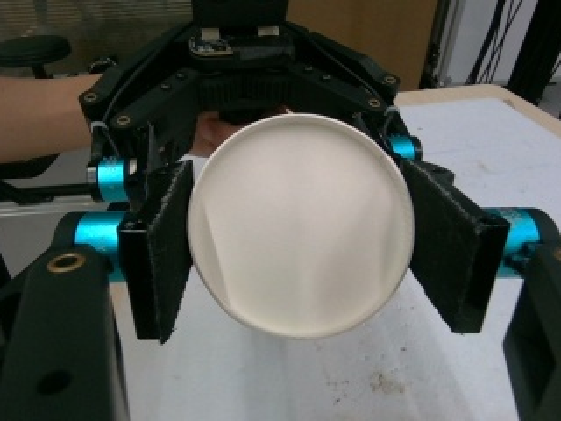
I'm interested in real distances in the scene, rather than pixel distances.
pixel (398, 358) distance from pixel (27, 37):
2.074 m
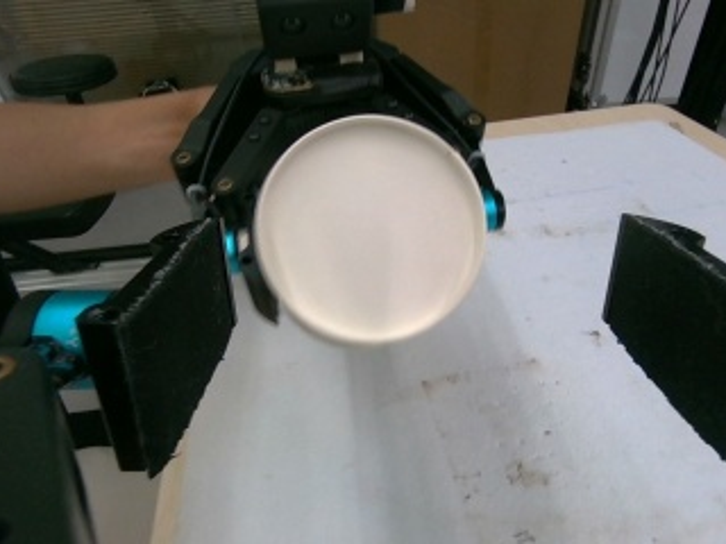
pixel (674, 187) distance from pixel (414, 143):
0.419 m
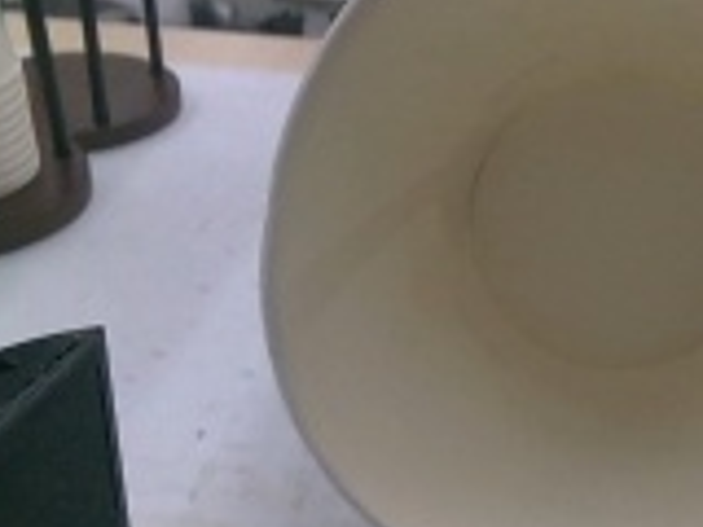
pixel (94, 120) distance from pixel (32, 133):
0.052 m
